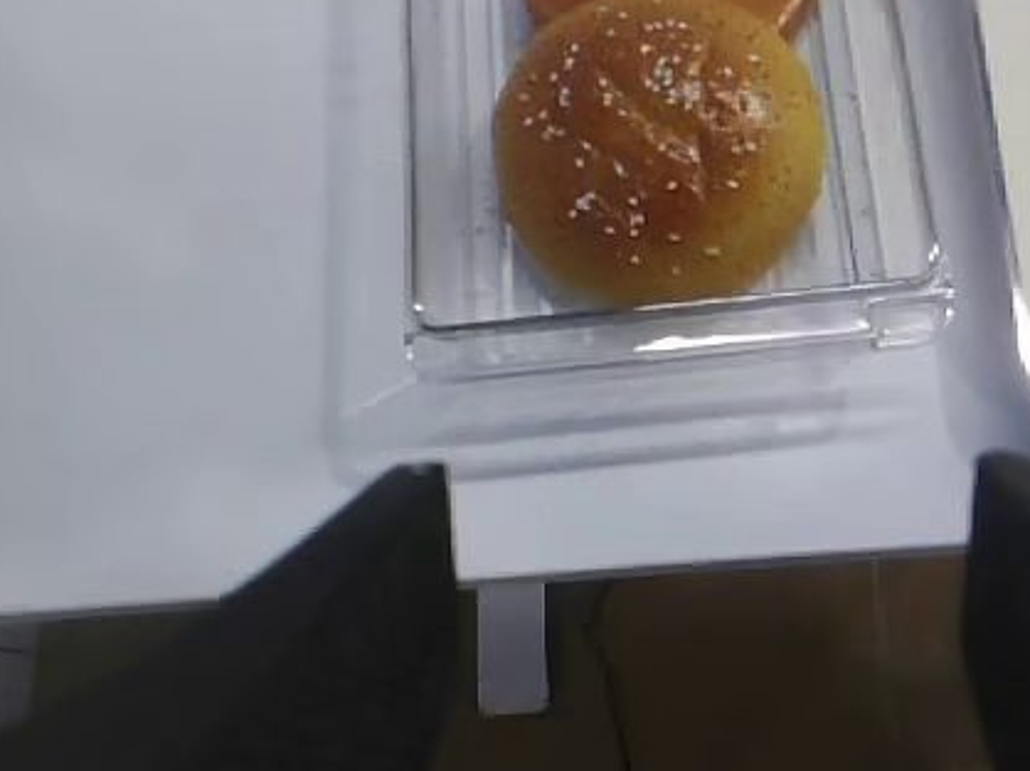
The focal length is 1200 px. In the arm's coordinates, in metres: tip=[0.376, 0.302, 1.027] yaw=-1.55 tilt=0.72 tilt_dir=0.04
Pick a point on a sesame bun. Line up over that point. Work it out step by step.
Sesame bun: pixel (656, 114)
Where the gripper would land: (708, 731)
Error right in the picture ≈ -0.011 m
Error up in the picture ≈ 0.140 m
Picture right, in the arm's axes = (cos(yaw), sin(yaw)) = (cos(-1.55), sin(-1.55)) = (0.021, -1.000)
Picture up, in the arm's axes = (-sin(yaw), cos(yaw)) = (1.000, 0.021)
Move = error right × picture right + error up × picture up = -0.011 × (0.021, -1.000) + 0.140 × (1.000, 0.021) = (0.140, 0.014) m
Target = tip + move = (0.376, 0.302) + (0.140, 0.014) = (0.516, 0.316) m
Distance to move = √(0.140² + 0.014²) = 0.141 m
Lined up before moving (within 0.02 m)? 0.141 ≥ 0.02, so no
